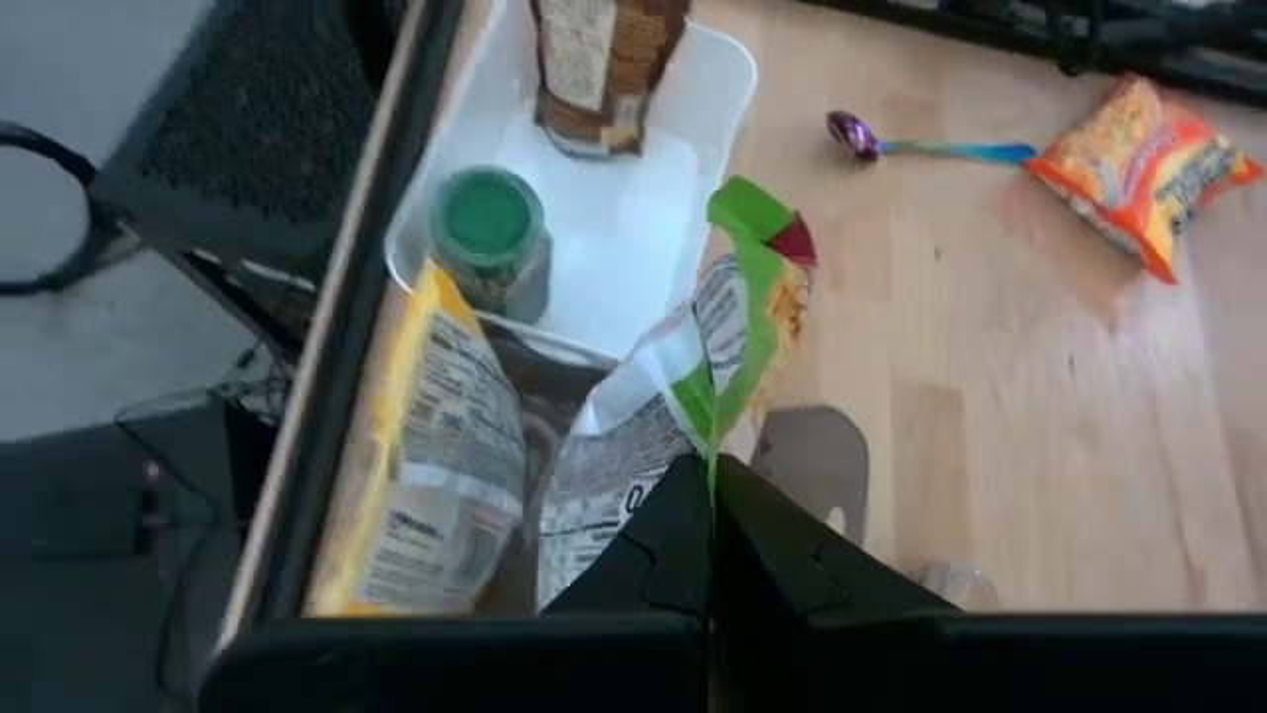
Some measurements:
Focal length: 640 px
Query: Before I do anything, I need to know how wide the green-lidded jar is. Measure in inches.
Result: 1.8 in
Query: Which one's further back, the noodle packet at [1141, 165] or the green-lidded jar?
Result: The more distant is the noodle packet.
Query: I want to know how far the white tray at [626, 218] is from the noodle packet at [1141, 165]. Measure in inches.
Result: Somewhere around 13.9 in.
